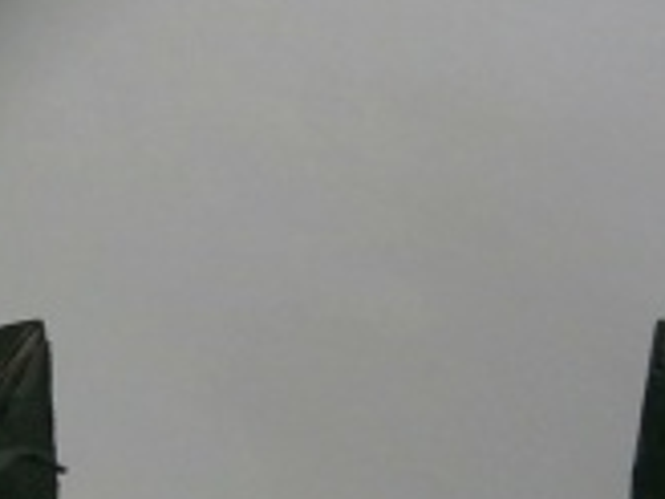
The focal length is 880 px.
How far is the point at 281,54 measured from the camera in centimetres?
29.9

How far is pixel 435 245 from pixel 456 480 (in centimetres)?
6.7

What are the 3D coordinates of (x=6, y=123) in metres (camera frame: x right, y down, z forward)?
(-0.114, -0.044, 0.305)

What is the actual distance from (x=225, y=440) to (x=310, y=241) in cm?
6.3

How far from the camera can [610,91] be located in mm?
264

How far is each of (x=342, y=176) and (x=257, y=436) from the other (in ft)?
0.275

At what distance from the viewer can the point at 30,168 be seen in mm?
290

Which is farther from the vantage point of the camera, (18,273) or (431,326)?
(18,273)

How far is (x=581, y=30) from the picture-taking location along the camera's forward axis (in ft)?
0.918

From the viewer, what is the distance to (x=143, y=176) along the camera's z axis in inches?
10.98

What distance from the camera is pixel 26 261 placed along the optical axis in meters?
0.268

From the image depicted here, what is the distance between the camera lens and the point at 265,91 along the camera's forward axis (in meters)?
0.291

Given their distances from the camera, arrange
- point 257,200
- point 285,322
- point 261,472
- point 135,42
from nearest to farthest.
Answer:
point 261,472 < point 285,322 < point 257,200 < point 135,42

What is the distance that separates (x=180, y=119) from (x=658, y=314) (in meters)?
0.158

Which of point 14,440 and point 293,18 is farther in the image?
point 293,18

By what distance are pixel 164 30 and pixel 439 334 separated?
15.9 centimetres

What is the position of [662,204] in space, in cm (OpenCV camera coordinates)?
(8.6, -1.1, 24.0)

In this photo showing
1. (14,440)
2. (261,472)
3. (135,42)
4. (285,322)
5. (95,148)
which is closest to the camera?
(14,440)

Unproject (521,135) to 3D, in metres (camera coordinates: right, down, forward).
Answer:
(0.054, -0.032, 0.261)

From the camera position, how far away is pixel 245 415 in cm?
22.6

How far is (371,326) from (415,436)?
0.034 m

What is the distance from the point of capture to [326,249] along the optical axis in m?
0.251

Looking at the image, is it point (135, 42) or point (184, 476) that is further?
point (135, 42)
